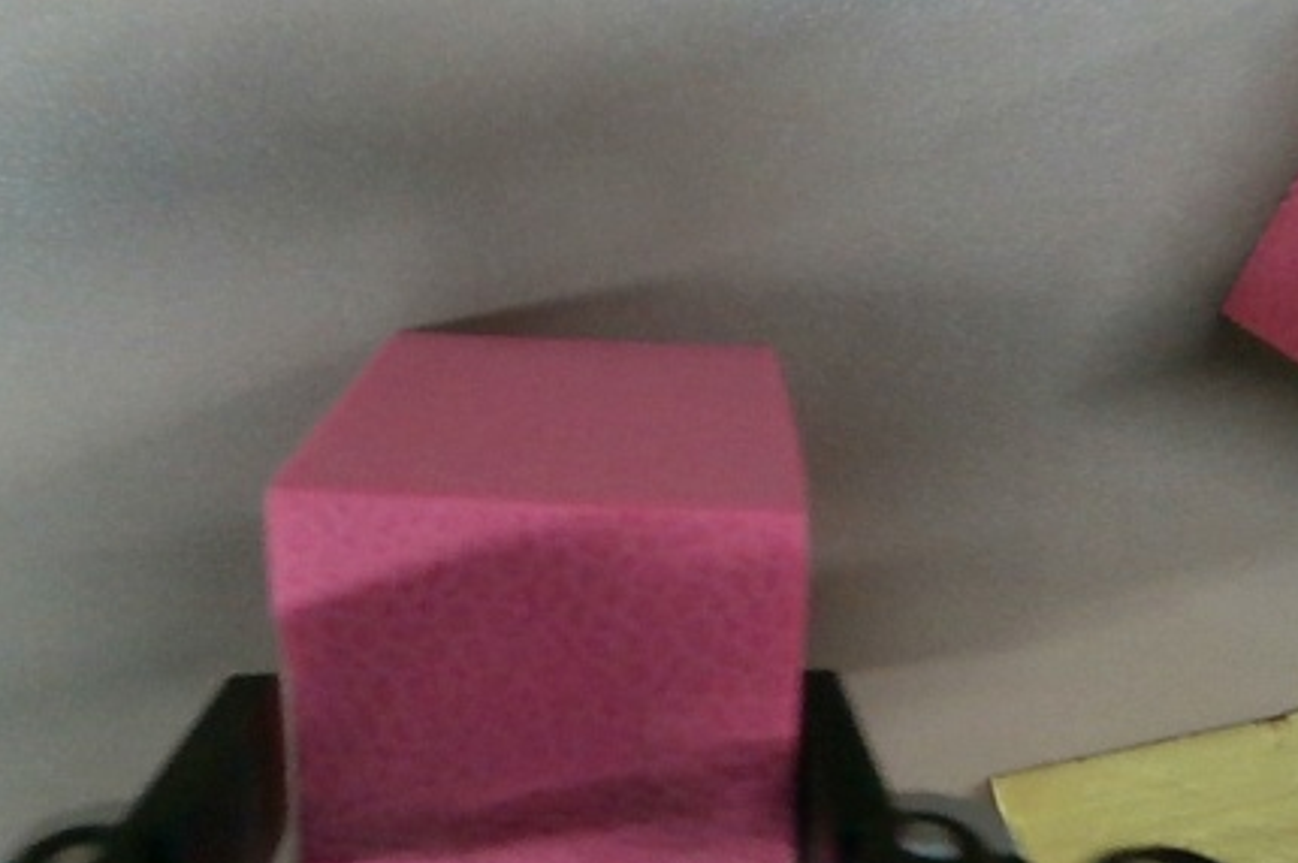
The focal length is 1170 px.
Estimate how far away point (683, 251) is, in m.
0.173
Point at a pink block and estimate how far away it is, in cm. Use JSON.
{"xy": [538, 538], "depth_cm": 12.4}
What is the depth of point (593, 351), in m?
0.173
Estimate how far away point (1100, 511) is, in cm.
17.9
